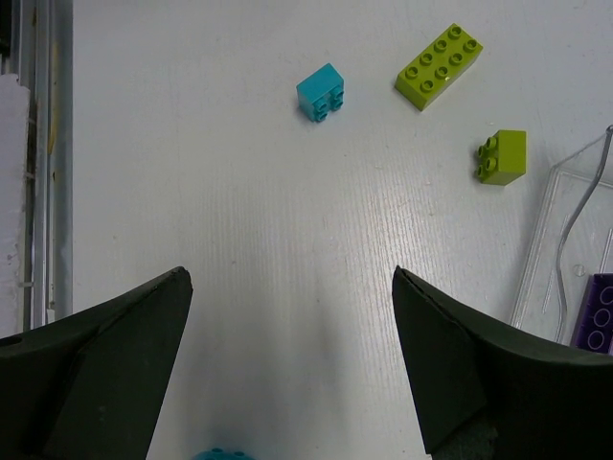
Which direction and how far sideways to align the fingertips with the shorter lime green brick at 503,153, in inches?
5.7 inches to the right
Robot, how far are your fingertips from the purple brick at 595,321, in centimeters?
Approx. 24.4 centimeters
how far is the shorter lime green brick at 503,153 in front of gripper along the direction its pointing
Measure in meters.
Approx. 0.131 meters
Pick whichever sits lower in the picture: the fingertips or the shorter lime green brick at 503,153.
The fingertips
